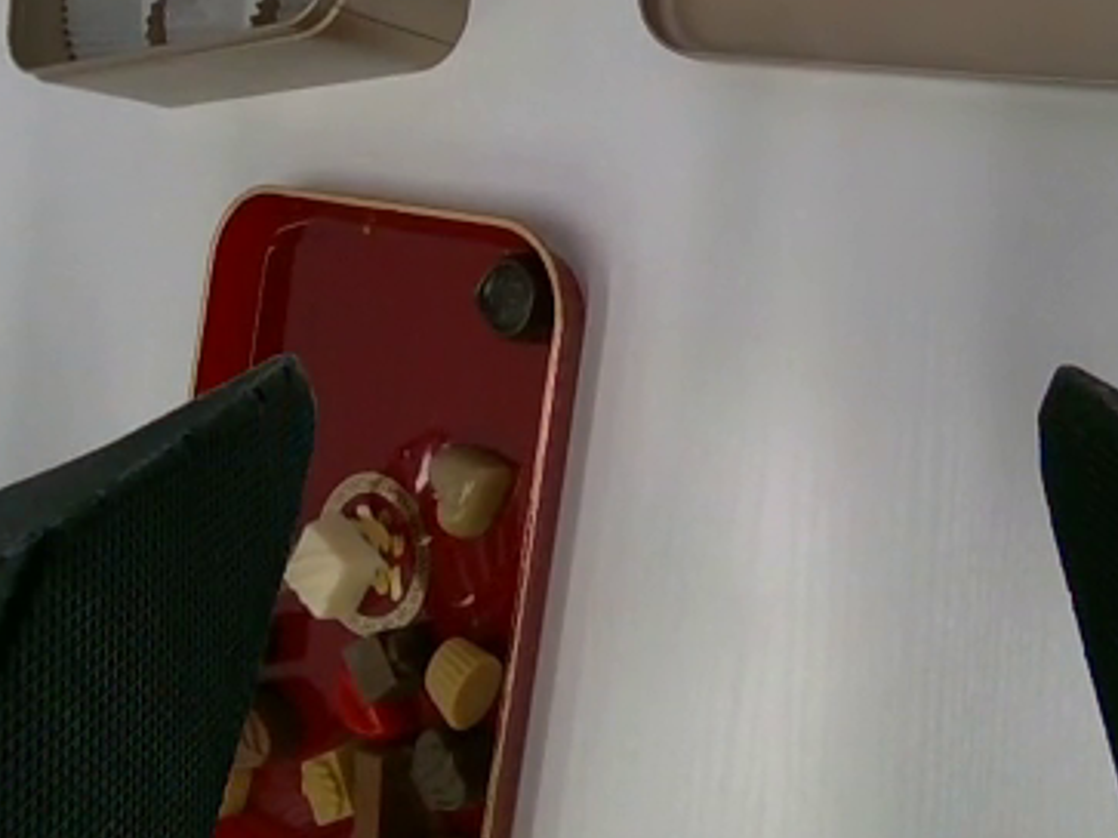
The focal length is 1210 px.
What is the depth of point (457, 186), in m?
0.41
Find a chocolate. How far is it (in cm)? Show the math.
Position in the image: (448, 762)
Edges: (411, 771), (488, 771)
Span in the image = 488 − 411 = 77 px
True span ≈ 2.5 cm
Distance = focal length × true span ÷ span in the image = 1210 × 2.5 ÷ 77 = 39.3 cm
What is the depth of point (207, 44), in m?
0.40
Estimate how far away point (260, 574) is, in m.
0.13
